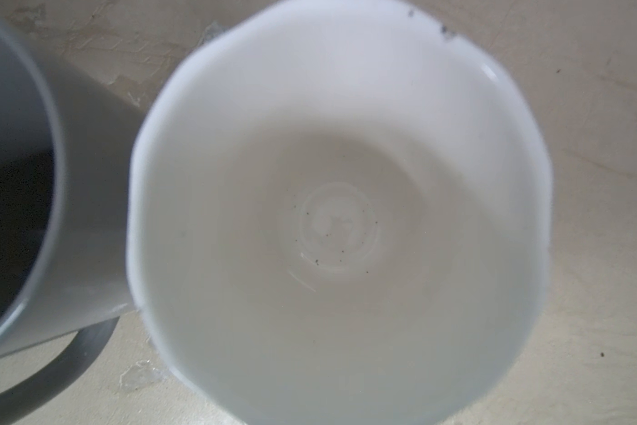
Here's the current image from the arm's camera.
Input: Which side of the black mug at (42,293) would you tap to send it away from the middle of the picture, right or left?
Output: Right.
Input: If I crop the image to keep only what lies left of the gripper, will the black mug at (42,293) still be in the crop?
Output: Yes.
